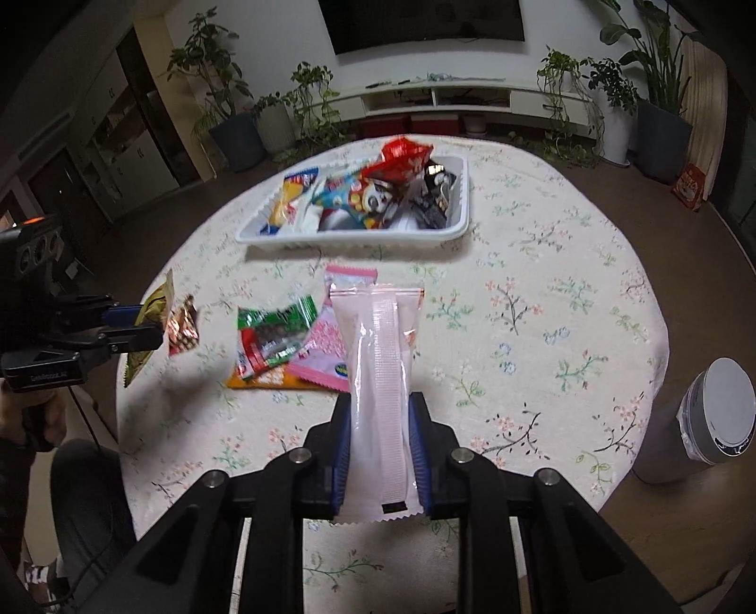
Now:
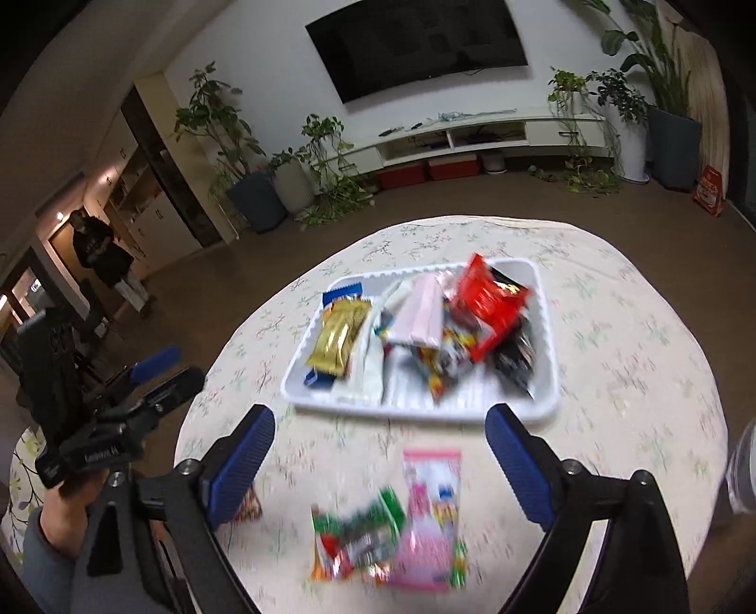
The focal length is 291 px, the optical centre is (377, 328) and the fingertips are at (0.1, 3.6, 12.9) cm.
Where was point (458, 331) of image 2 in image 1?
[385, 184]
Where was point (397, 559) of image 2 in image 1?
[303, 345]
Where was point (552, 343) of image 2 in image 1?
[465, 196]
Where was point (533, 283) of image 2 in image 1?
[461, 168]
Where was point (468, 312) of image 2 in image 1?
[392, 169]
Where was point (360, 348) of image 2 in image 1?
[305, 200]
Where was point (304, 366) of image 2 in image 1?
[259, 223]
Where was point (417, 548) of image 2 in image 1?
[323, 335]
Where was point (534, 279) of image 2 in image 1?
[461, 166]
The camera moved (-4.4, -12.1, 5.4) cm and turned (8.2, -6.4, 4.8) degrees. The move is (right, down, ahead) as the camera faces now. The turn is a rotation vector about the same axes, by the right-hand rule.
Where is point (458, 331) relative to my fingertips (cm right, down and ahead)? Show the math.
Match in image 1: (385, 184)
Lens distortion: too large to triangulate
Depth ~ 26.2 cm
Right of the camera ~ 7.5 cm
Down from the camera ~ 0.3 cm
From the fingertips = (right, down, depth) - fingertips = (7.5, 0.3, 26.2) - (0.1, 3.6, 12.9) = (7.4, -3.3, 13.3) cm
Would closing now pinch that exact spot? no
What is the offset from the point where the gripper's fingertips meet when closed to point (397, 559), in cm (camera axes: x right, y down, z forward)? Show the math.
Match in image 1: (303, 345)
Lens distortion: too large to triangulate
Depth ~ 16.2 cm
Right of the camera ~ 1.4 cm
Down from the camera ~ 16.9 cm
From the fingertips = (right, down, depth) - fingertips = (1.4, 16.9, 16.2) - (0.1, 3.6, 12.9) = (1.3, 13.3, 3.3) cm
Would closing now pinch that exact spot? no
